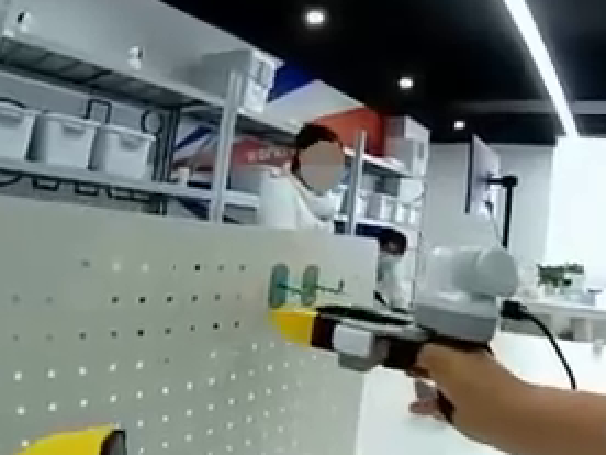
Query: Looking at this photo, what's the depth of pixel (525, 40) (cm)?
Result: It's 277.8 centimeters away.
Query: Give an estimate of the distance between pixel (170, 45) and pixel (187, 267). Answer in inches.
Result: Straight line: 123.2 inches.
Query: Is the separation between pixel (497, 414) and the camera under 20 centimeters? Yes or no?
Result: no
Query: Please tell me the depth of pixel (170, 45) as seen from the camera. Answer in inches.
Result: Estimated at 120.6 inches.
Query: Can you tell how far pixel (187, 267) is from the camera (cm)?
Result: Its depth is about 36.8 centimeters.
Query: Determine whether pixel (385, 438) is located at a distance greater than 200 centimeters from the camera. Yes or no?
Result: no
